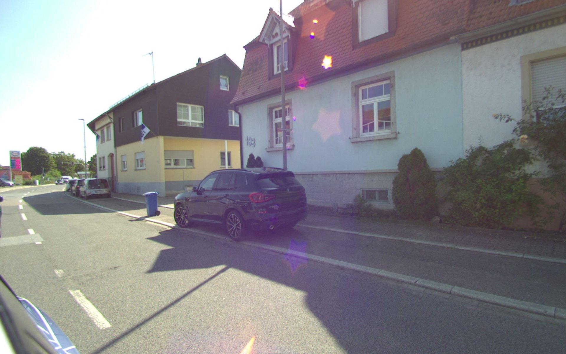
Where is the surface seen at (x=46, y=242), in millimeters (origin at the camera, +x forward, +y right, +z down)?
(7416, -5861, 1641)

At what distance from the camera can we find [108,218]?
39.1ft

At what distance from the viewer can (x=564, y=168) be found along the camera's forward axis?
5.84 metres

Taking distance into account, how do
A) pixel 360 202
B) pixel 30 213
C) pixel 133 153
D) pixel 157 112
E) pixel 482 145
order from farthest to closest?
pixel 133 153 → pixel 157 112 → pixel 30 213 → pixel 360 202 → pixel 482 145

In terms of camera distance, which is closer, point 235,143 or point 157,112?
point 157,112

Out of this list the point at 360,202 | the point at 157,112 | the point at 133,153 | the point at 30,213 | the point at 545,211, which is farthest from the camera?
the point at 133,153

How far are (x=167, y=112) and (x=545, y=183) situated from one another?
2017 cm

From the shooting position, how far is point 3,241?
25.5ft

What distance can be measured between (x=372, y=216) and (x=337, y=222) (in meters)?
1.26

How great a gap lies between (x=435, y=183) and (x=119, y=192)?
2657 centimetres

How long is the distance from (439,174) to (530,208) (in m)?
1.96

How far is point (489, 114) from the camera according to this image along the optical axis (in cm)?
698

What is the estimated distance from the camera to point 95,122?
30599mm

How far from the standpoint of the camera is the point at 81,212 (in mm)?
14316

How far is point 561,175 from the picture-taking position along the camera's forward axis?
5.93 metres

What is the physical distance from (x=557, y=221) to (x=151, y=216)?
39.8 ft

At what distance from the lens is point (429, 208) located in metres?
7.49

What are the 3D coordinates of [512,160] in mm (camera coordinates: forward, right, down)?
(6596, 5250, -339)

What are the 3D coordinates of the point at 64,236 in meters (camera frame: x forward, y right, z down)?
(8.31, -6.05, 1.66)

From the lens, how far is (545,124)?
5897mm

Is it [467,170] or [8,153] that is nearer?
[467,170]

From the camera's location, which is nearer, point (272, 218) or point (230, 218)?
point (272, 218)

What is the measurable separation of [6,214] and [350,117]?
16.2m
